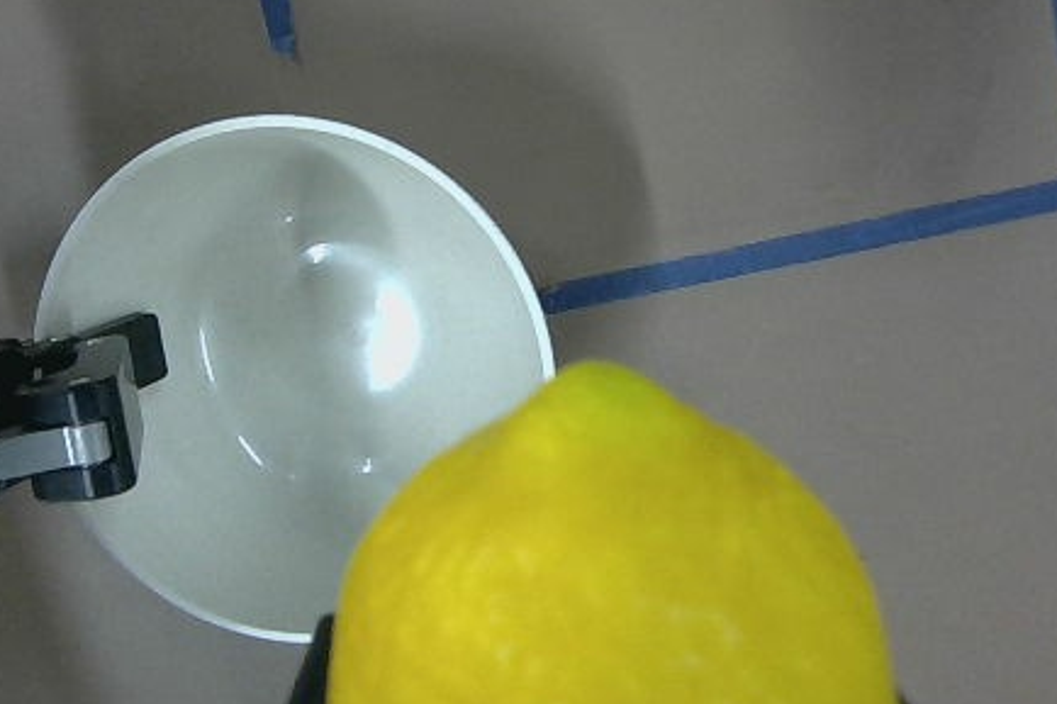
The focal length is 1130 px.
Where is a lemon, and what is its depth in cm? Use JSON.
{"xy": [612, 637], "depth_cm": 9.9}
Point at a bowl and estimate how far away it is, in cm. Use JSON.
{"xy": [351, 320], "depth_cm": 38.4}
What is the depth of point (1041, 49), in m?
0.355
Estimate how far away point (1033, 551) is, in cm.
38.4
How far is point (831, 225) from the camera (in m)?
0.369
